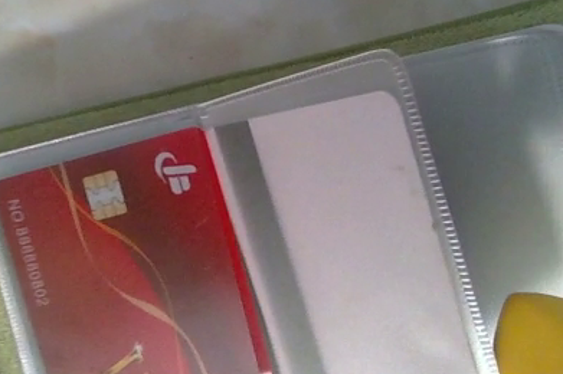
The reddish card sideways from the fingers: how far?
(A) left 2.1 cm
(B) right 2.1 cm
Answer: (A) left 2.1 cm
What distance along the pointing axis separates the jaws from the reddish card?
(A) 6.1 cm
(B) 3.5 cm
Answer: (B) 3.5 cm
